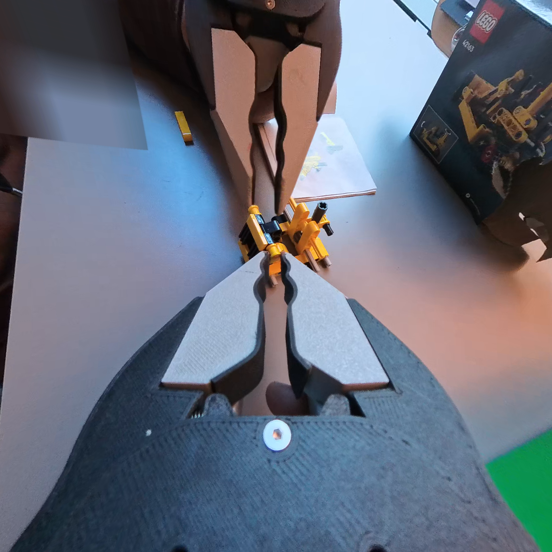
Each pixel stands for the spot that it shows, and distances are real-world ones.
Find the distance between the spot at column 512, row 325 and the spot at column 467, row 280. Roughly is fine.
About 2 inches
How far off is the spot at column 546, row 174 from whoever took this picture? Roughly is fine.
About 7 inches
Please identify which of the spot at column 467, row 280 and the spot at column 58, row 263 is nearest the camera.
The spot at column 58, row 263
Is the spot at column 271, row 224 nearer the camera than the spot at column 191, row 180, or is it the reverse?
The spot at column 271, row 224
